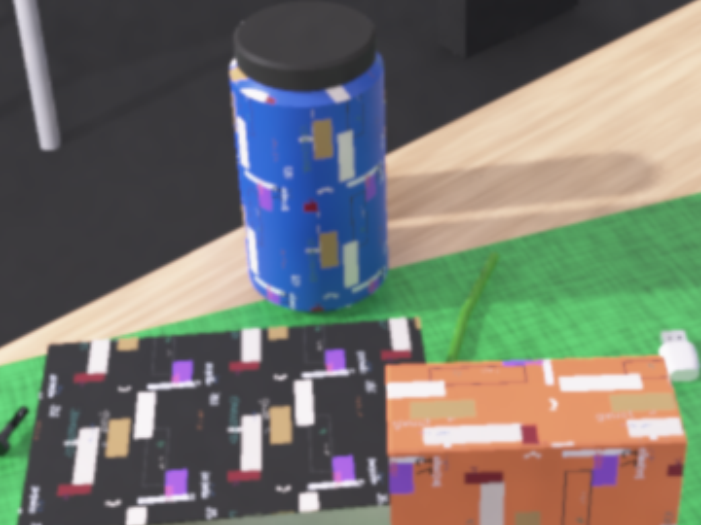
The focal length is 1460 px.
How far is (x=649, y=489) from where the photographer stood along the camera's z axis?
43.2cm

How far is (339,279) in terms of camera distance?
0.755 metres

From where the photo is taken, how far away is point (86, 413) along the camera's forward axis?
2.206 ft

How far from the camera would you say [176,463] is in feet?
2.114

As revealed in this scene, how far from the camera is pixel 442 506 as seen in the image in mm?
436

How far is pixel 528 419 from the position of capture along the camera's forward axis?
43.0 cm

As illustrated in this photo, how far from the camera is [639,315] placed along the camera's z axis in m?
0.760

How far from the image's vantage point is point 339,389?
677 millimetres

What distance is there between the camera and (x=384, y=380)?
0.681 meters
